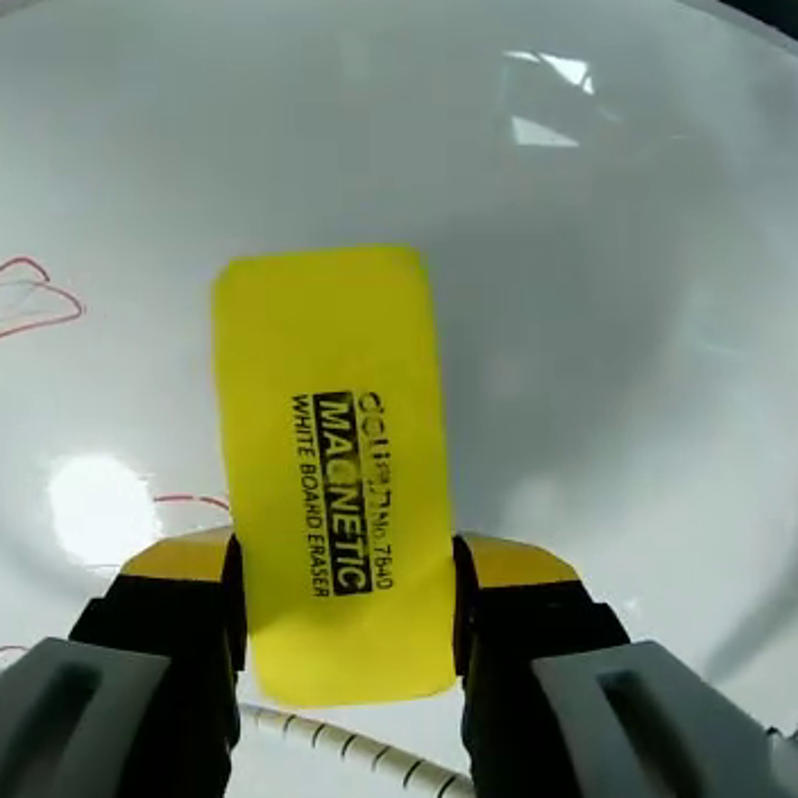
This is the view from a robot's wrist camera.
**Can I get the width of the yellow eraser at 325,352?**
The breadth of the yellow eraser at 325,352 is about 4.5cm.

